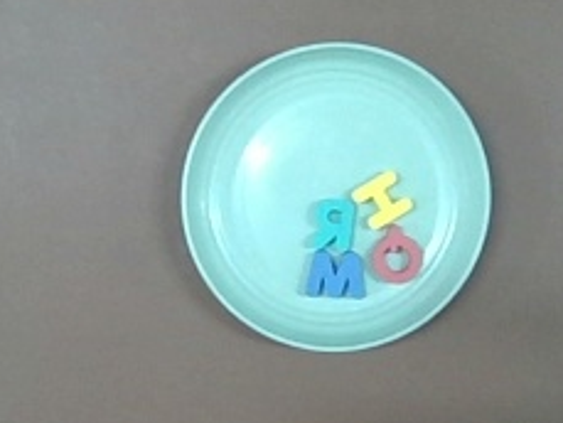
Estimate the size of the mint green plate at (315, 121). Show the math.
Real span ≈ 20.1 cm
Edges: (336, 43), (336, 350)
Span in the image = 350 − 43 = 307 px
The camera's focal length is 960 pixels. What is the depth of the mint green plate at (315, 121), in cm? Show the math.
Distance = focal length × real span / span in the image = 960 × 20.1 / 307 = 62.9 cm
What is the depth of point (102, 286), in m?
0.654
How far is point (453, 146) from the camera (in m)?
0.627
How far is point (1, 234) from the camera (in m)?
0.652
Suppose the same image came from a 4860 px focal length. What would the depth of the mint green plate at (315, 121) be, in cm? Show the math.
Distance = focal length × real span / span in the image = 4860 × 20.1 / 307 = 318.2 cm
